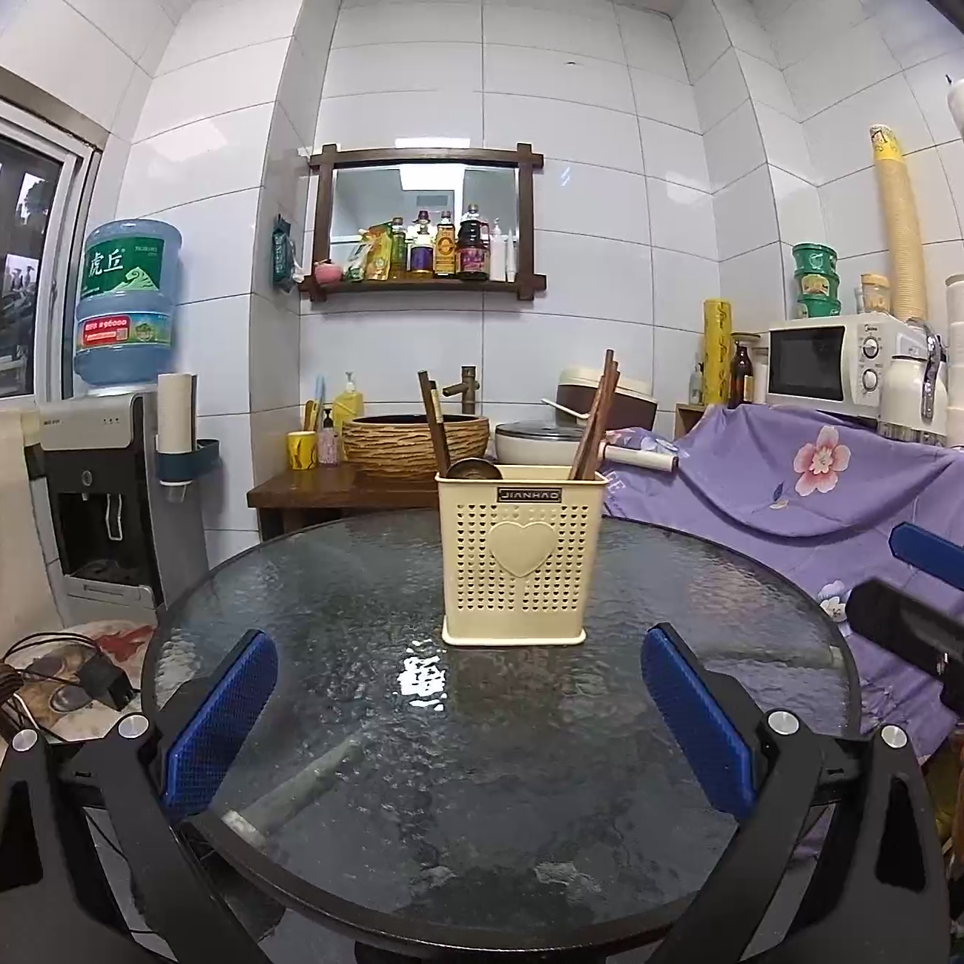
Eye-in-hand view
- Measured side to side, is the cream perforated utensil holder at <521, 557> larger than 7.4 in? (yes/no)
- No.
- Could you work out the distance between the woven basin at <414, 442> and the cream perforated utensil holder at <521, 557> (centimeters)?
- 68.6 cm.
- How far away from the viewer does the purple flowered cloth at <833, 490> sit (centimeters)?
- 69.7 cm.
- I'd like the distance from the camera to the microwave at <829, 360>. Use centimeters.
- 80.0 cm.
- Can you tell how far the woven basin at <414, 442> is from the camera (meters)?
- 1.024 m.
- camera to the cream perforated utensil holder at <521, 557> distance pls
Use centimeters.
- 38.0 cm.
